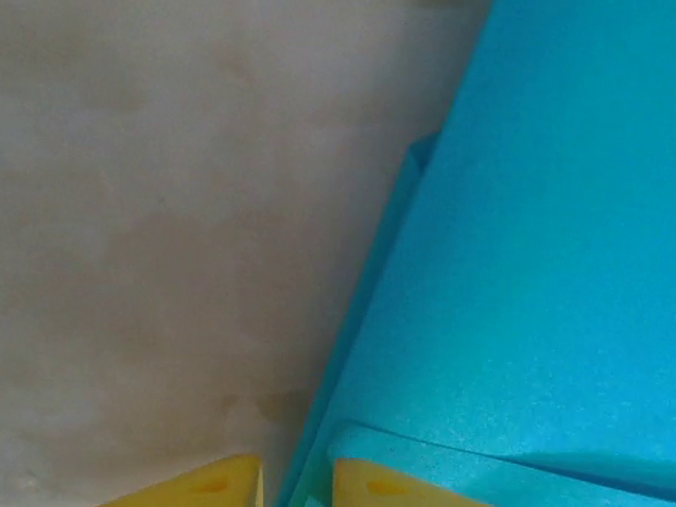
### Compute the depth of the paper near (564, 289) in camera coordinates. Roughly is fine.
10 cm.

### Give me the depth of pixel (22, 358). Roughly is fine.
9 cm.

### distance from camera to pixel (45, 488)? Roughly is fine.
9 cm.

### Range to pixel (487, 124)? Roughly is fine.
9 cm.

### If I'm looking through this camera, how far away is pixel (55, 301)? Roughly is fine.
9 cm.

